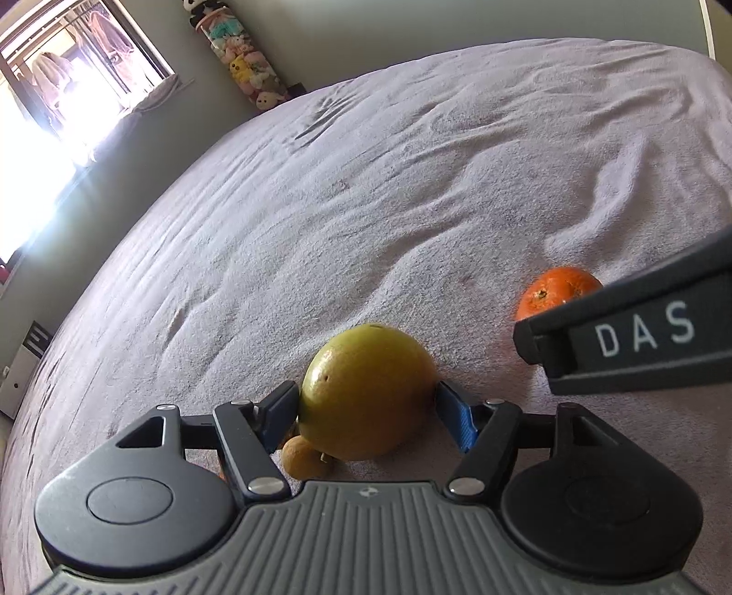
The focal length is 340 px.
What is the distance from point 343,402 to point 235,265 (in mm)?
284

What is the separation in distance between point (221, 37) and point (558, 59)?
2169 millimetres

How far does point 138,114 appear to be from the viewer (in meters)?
1.458

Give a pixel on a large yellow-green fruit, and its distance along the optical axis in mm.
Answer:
[367, 388], 124 mm

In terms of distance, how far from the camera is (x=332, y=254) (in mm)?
272

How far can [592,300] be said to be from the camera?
4.9 cm

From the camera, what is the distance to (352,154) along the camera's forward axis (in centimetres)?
39.2

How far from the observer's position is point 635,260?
147 millimetres

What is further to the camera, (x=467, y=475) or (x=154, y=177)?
(x=154, y=177)

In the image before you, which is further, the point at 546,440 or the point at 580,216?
the point at 580,216

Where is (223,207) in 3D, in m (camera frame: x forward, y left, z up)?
(0.535, 0.248, 0.170)

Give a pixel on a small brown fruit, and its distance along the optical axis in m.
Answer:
[299,462], 0.154 m

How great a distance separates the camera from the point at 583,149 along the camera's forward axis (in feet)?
0.708

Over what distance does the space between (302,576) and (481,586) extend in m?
0.027

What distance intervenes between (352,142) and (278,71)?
2074 millimetres

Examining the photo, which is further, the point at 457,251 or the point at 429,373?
the point at 457,251

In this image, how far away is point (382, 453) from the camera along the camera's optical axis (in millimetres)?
134

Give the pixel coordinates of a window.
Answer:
[54, 137]

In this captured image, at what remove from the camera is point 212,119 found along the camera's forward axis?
1.821 meters

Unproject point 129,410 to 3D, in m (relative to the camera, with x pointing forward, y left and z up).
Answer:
(0.305, 0.270, -0.118)
